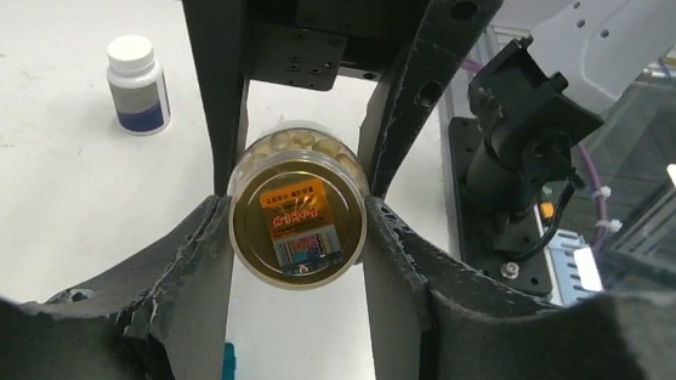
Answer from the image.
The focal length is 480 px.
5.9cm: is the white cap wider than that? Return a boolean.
false
